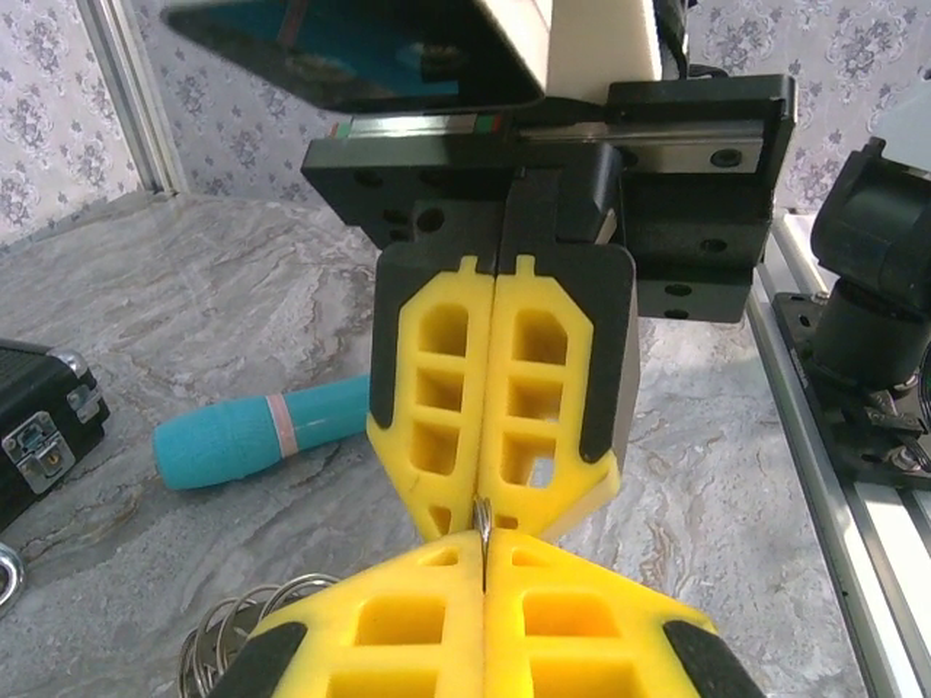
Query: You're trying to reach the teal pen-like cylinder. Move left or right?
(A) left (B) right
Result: A
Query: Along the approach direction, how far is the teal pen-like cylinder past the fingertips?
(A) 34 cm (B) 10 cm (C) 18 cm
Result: C
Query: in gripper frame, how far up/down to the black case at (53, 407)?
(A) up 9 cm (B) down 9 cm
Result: B
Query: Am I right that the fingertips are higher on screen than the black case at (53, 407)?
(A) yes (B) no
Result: B
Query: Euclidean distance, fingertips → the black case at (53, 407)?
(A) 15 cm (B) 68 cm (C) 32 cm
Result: C
